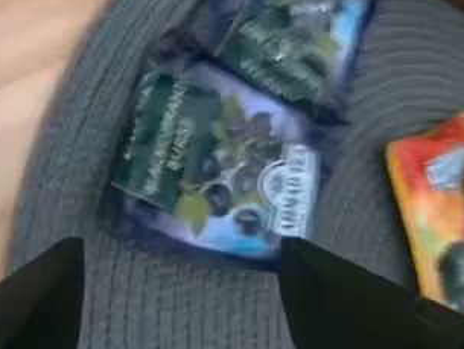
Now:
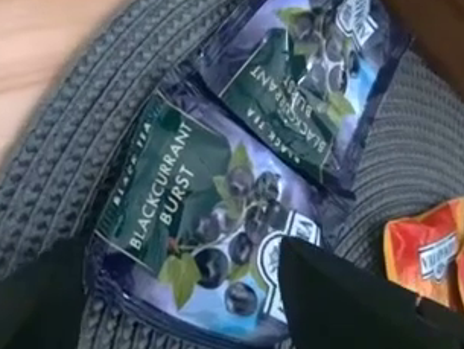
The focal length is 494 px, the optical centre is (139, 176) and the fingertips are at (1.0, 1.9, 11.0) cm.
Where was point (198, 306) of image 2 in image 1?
[213, 233]
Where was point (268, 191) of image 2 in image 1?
[261, 129]
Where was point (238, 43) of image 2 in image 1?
[226, 5]
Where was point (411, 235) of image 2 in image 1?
[416, 151]
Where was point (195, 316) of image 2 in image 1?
[212, 241]
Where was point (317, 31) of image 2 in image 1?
out of view
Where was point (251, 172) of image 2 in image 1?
[243, 116]
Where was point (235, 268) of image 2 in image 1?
[238, 198]
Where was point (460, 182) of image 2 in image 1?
out of view
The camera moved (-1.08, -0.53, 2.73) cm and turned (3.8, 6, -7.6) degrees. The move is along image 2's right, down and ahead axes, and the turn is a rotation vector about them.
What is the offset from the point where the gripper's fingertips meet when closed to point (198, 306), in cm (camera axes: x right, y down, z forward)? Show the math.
Match in image 1: (213, 233)
Lens distortion: small
Without the rotation = (213, 233) rotated by (-3.8, -6, 7.6) degrees = (151, 272)
Parallax in x = 151 - 198 = -47 px
Pixels from centre = 151 - 139 = 12 px
Depth = (focal length × move right - pixels from centre × move ahead) / parallax = (494 × (-1.08) - 12 × 2.73) / (-47) = (-533.52 - 32.76) / (-47) = -566.28 / (-47) = 12.0 cm
Right of the camera = (x - centre x) × depth / focal length = (198 - 139) × 12.0 / 494 = 1.4 cm
Down from the camera = (y - centre y) × depth / focal length = (306 - 176) × 12.0 / 494 = 3.2 cm
From the fingertips = (right, down, depth) - fingertips = (1.4, 3.2, 12.0) - (1.0, 1.9, 11.0) = (0.4, 1.3, 1.0) cm
Is that point where the fingertips would close? maybe
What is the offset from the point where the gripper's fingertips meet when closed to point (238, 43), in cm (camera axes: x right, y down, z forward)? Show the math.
Match in image 1: (226, 5)
Lens distortion: small
Without the rotation = (226, 5) rotated by (-3.8, -6, 7.6) degrees = (191, 52)
Parallax in x = 191 - 238 = -47 px
Pixels from centre = 191 - 139 = 52 px
Depth = (focal length × move right - pixels from centre × move ahead) / parallax = (494 × (-1.08) - 52 × 2.73) / (-47) = (-533.52 - 141.96) / (-47) = -675.48 / (-47) = 14.4 cm
Right of the camera = (x - centre x) × depth / focal length = (238 - 139) × 14.4 / 494 = 2.9 cm
Down from the camera = (y - centre y) × depth / focal length = (43 - 176) × 14.4 / 494 = -3.9 cm
From the fingertips = (right, down, depth) - fingertips = (2.9, -3.9, 14.4) - (1.0, 1.9, 11.0) = (1.9, -5.8, 3.4) cm
Is that point where the fingertips would close? no
